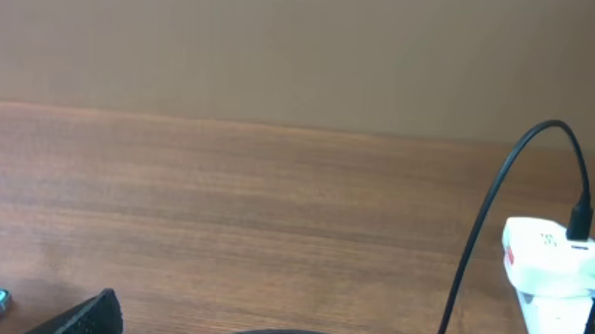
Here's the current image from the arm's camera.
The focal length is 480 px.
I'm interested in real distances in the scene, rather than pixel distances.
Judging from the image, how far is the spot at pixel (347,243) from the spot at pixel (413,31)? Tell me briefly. Approximately 29.0 centimeters.
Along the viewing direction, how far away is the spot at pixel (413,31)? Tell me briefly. Looks like 56.7 centimeters.
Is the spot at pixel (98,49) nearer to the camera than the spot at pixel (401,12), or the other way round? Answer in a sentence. The spot at pixel (401,12) is in front.
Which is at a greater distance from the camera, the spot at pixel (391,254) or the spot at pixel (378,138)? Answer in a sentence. It would be the spot at pixel (378,138).
